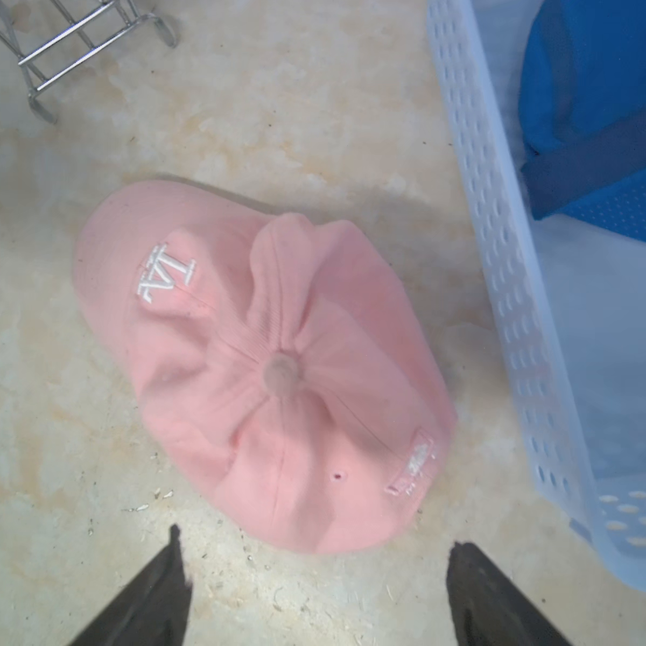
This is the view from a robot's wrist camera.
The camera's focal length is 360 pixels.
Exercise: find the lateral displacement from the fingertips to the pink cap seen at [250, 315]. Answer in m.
Left: 0.032 metres.
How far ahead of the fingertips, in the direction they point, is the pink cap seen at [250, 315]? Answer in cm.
Approx. 8.4 centimetres.
